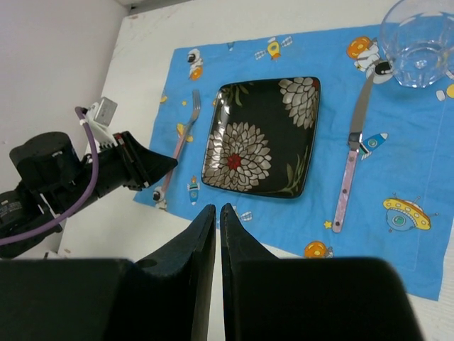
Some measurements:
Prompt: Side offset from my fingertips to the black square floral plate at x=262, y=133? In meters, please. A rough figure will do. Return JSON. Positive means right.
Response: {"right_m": 0.06}

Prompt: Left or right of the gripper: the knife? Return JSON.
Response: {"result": "right"}

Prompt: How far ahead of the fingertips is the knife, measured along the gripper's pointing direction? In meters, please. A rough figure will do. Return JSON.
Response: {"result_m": 0.21}

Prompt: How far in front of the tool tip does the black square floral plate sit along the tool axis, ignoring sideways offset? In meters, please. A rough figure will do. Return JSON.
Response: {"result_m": 0.27}

